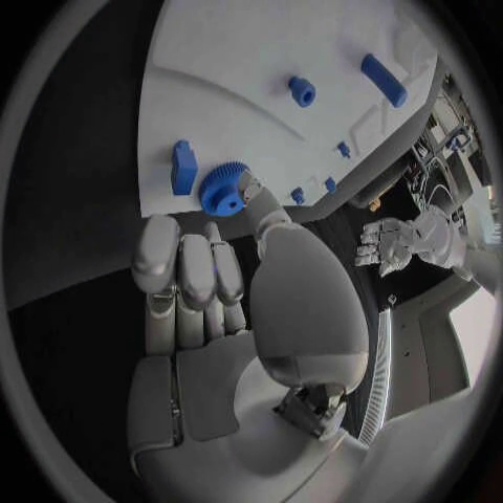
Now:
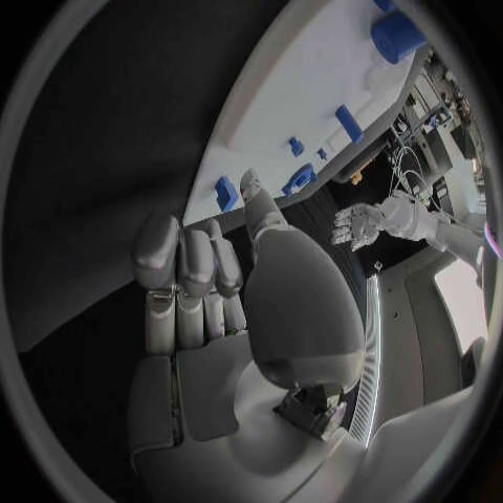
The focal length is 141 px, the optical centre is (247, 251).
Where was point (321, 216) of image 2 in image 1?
[336, 241]
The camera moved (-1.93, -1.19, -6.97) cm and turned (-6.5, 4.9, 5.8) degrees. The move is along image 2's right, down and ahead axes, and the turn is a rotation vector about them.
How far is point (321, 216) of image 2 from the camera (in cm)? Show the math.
In image 1: (336, 241)
Lens distortion: too large to triangulate
Depth ≈ 161.4 cm
